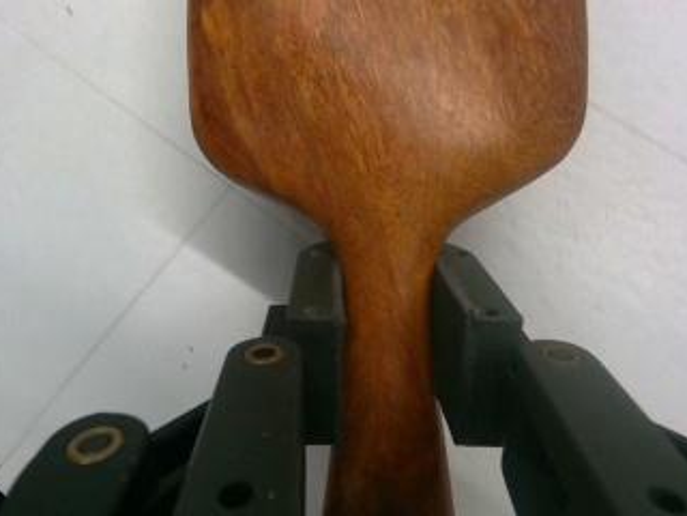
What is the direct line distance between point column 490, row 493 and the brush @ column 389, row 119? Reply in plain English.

Roughly 10.5 centimetres.

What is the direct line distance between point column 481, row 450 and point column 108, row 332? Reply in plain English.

Roughly 11.4 centimetres.

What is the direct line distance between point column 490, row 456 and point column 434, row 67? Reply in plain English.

Roughly 10.2 centimetres.

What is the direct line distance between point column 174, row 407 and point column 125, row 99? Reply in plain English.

Roughly 10.3 centimetres.

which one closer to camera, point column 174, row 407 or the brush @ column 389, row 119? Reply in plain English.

The brush @ column 389, row 119 sits closer.

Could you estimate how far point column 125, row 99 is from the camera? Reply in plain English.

The camera is 15.8 centimetres from point column 125, row 99.

